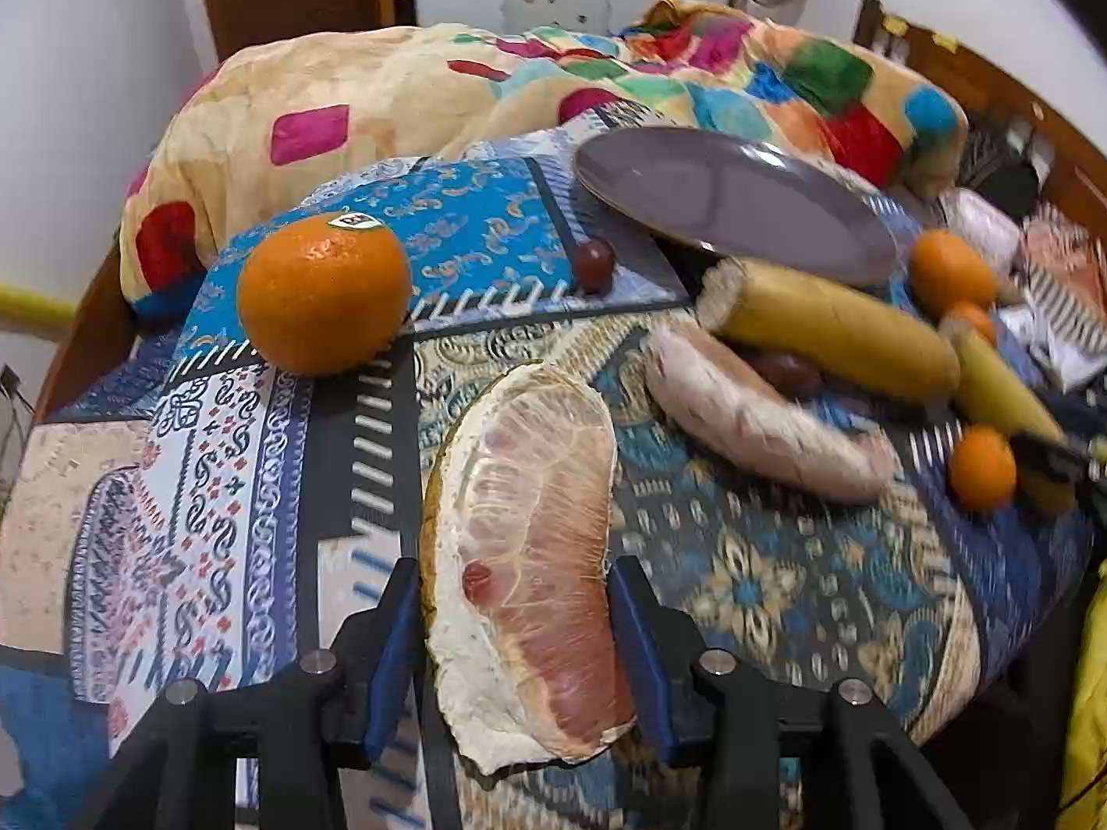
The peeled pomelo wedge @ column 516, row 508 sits 112 millimeters from the camera.
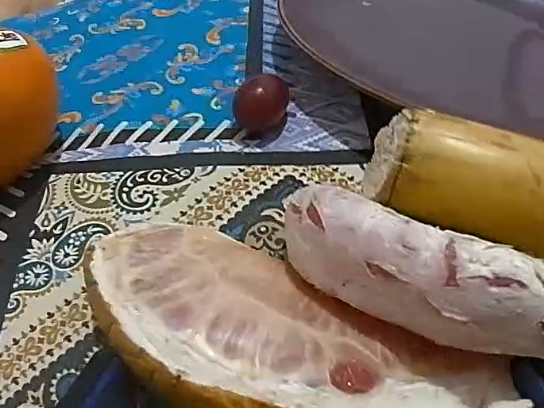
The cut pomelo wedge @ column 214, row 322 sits 101 millimeters from the camera.
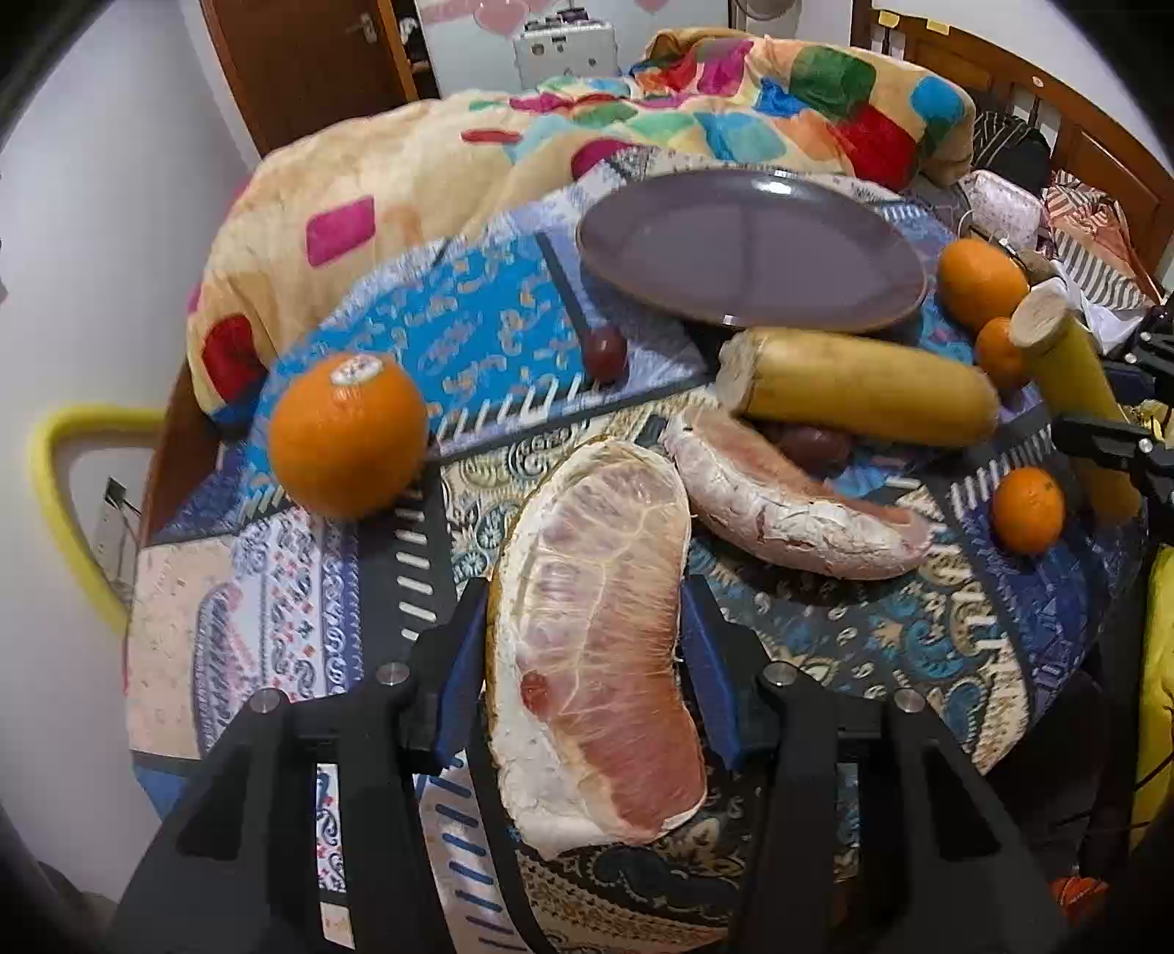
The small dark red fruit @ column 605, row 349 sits 176 millimeters from the camera.
